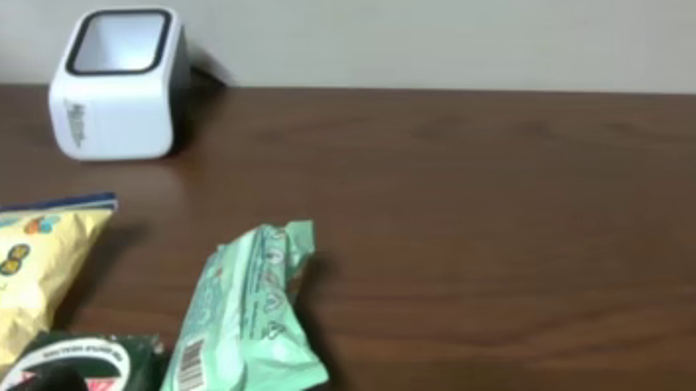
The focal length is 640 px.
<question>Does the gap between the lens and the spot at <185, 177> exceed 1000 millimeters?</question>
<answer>no</answer>
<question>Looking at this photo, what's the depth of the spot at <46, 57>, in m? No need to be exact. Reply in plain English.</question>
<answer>The spot at <46, 57> lies at roughly 0.64 meters from the camera.</answer>
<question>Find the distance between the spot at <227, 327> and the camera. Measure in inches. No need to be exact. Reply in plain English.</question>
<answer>In this image, the depth of the spot at <227, 327> is roughly 12 inches.</answer>
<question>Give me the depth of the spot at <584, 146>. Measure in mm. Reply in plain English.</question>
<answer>The range from the camera to the spot at <584, 146> is 505 millimeters.</answer>
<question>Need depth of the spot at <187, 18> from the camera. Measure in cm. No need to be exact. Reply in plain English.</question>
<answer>The spot at <187, 18> sits 61 centimeters from the camera.</answer>
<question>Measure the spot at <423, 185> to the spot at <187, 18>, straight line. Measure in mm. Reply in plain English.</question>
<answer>Straight-line distance, the spot at <423, 185> to the spot at <187, 18>: 293 millimeters.</answer>
